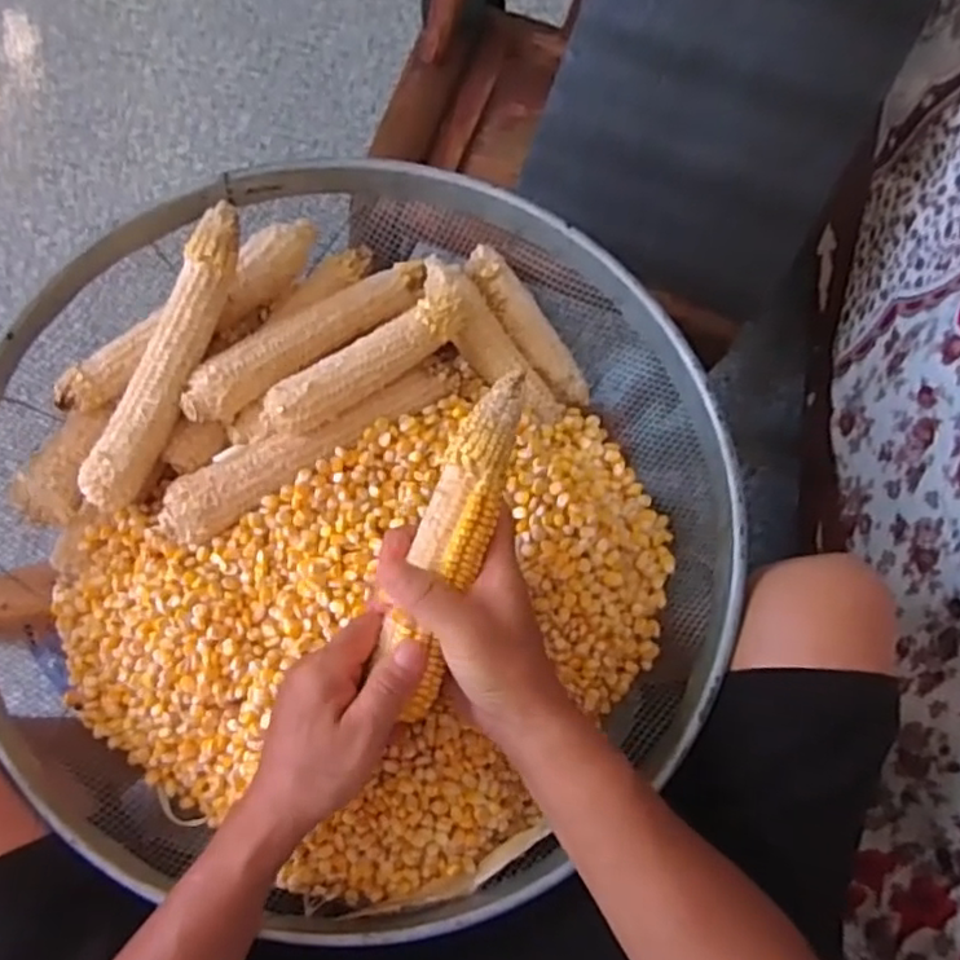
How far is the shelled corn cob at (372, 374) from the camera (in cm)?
50.9
